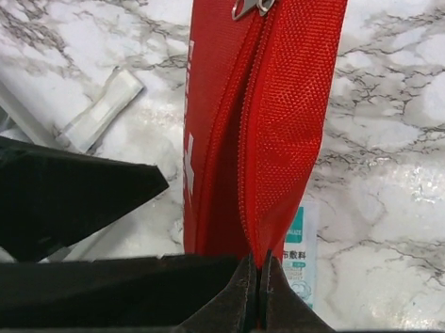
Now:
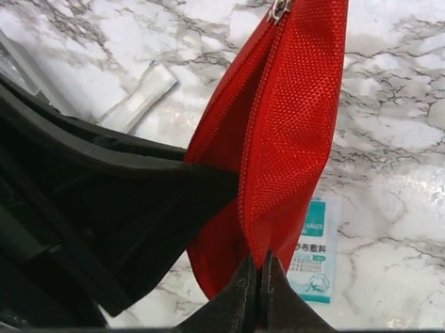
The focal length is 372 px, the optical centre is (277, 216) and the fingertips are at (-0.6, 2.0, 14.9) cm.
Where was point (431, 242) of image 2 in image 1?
[412, 242]
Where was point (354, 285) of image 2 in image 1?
[336, 290]
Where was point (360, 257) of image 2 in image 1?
[341, 261]
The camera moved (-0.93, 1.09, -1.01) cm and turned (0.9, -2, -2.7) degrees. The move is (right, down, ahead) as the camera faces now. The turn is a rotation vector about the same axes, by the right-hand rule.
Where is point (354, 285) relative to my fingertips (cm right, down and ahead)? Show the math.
In image 1: (336, 290)
Lens distortion: small
Corrected for the turn = (336, 290) rotated by (-0.9, 2, 2.7) degrees = (346, 300)
Shift in y = 300 - 285 = 15 px
Pixels from centre = 300 - 216 = 84 px
Depth = (focal length · move down - pixels from centre · move ahead) / shift = (372 · 1.09 - 84 · (-1.01)) / 15 = (405.48 - (-84.84)) / 15 = 490.32 / 15 = 32.7 cm
Right of the camera = (x - centre x) · depth / focal length = (354 - 277) · 32.7 / 372 = 6.8 cm
Down from the camera = (y - centre y) · depth / focal length = (285 - 216) · 32.7 / 372 = 6.1 cm
Offset = (right, down, depth) - fingertips = (6.8, 6.1, 32.7) - (-0.6, 2.0, 14.9) = (7.4, 4.1, 17.8) cm
Between the fingers? no
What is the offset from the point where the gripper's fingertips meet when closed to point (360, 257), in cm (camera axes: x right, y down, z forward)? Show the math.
In image 1: (341, 261)
Lens distortion: small
Corrected for the turn = (341, 261) rotated by (-0.9, 2, 2.7) degrees = (352, 271)
Shift in y = 271 - 257 = 14 px
Pixels from centre = 271 - 216 = 55 px
Depth = (focal length · move down - pixels from centre · move ahead) / shift = (372 · 1.09 - 55 · (-1.01)) / 14 = (405.48 - (-55.55)) / 14 = 461.03 / 14 = 32.9 cm
Right of the camera = (x - centre x) · depth / focal length = (360 - 277) · 32.9 / 372 = 7.3 cm
Down from the camera = (y - centre y) · depth / focal length = (257 - 216) · 32.9 / 372 = 3.6 cm
Offset = (right, down, depth) - fingertips = (7.3, 3.6, 32.9) - (-0.6, 2.0, 14.9) = (7.9, 1.6, 18.0) cm
Between the fingers? no
